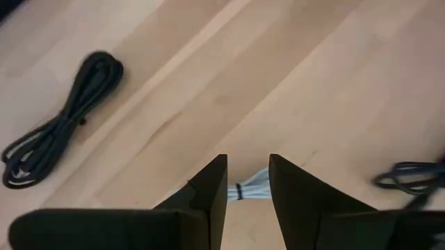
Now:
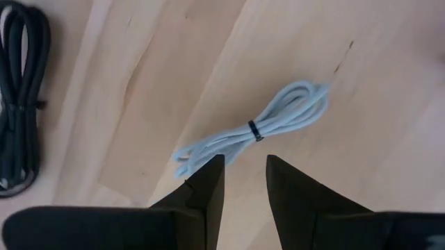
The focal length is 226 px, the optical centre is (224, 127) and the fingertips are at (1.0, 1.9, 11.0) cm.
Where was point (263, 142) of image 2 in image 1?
[242, 201]
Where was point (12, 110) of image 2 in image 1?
[64, 120]
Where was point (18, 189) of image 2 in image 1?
[24, 184]
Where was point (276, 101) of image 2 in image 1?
[257, 176]
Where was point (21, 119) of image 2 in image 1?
[65, 129]
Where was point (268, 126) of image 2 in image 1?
[249, 190]
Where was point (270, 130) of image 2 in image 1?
[249, 194]
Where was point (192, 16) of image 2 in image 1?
[219, 102]
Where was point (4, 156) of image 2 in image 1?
[36, 151]
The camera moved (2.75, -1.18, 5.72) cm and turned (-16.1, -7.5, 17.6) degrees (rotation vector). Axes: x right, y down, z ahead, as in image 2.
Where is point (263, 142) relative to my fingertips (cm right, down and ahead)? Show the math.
In image 1: (242, 201)
Lens distortion: small, but the shift is too small to rely on once the turn is undone
Estimated depth: about 16.5 cm
Right of the camera = (x - centre x) * depth / focal length = (263 - 224) * 16.5 / 226 = 2.8 cm
Down from the camera = (y - centre y) * depth / focal length = (142 - 127) * 16.5 / 226 = 1.1 cm
From the fingertips = (right, down, depth) - fingertips = (2.8, 1.1, 16.5) - (1.0, 1.9, 11.0) = (1.8, -0.8, 5.5) cm
Would closing now pinch that exact spot? no
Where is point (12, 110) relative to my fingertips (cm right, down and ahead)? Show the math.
In image 1: (64, 120)
Lens distortion: small
Corrected for the turn = (64, 120) rotated by (16.1, 7.5, -17.6) degrees = (98, 101)
Parallax in x = 98 - 12 = 86 px
Pixels from centre = 98 - 224 = -126 px
Depth = (focal length * move right - pixels from centre * move ahead) / parallax = (226 * 2.75 - (-126) * 5.72) / 86 = (621.5 - (-720.72)) / 86 = 1342.22 / 86 = 15.6 cm
Right of the camera: about -14.9 cm
Down from the camera: about -1.1 cm
From the fingertips = (right, down, depth) - fingertips = (-14.9, -1.1, 15.6) - (1.0, 1.9, 11.0) = (-15.9, -3.0, 4.6) cm
Would closing now pinch that exact spot? no
